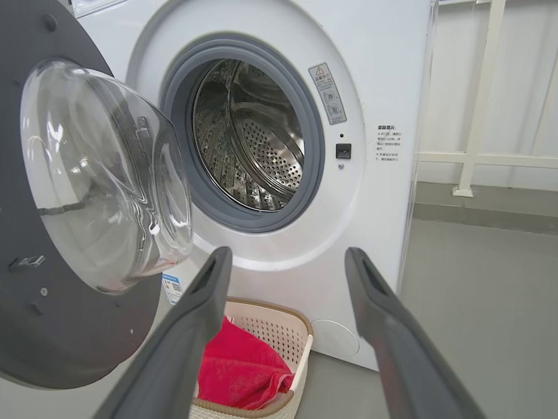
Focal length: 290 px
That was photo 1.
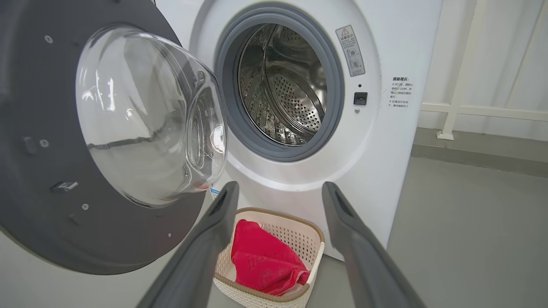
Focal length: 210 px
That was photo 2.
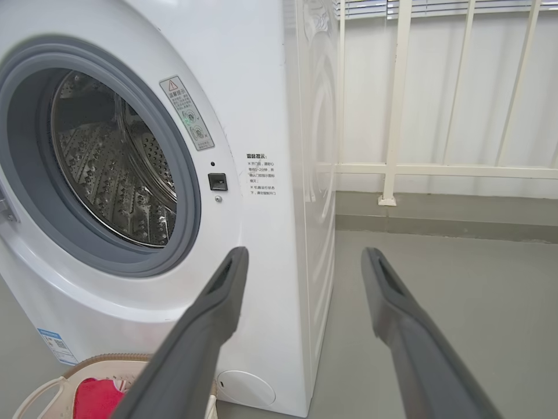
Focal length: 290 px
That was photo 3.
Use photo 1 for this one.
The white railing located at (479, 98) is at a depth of 1041 mm.
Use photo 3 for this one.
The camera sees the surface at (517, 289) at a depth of 765 mm.
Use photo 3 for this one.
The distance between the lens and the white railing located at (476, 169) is 1087 mm.
